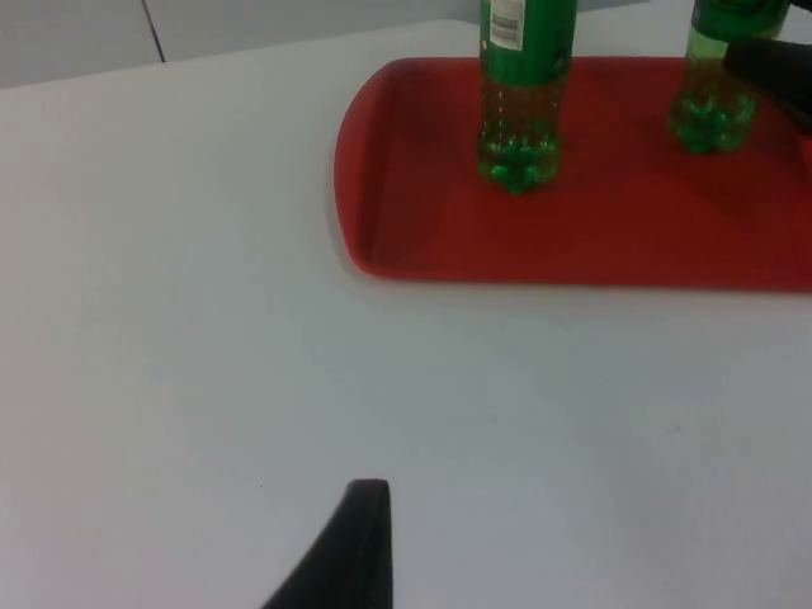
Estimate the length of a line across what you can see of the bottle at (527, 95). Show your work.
Actual size ≈ 5.4 cm
Edges: (482, 95), (562, 96)
Size in the image = √((562 − 482)² + (96 − 95)²) = 80 px
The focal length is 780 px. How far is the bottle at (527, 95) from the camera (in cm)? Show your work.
Depth = focal length × actual size ÷ size in the image = 780 × 5.4 ÷ 80 = 52.6 cm
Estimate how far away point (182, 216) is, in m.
0.581
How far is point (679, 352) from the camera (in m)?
0.482
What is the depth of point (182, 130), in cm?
65.0
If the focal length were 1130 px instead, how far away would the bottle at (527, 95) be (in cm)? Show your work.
Depth = focal length × actual size ÷ size in the image = 1130 × 5.4 ÷ 80 = 76.3 cm
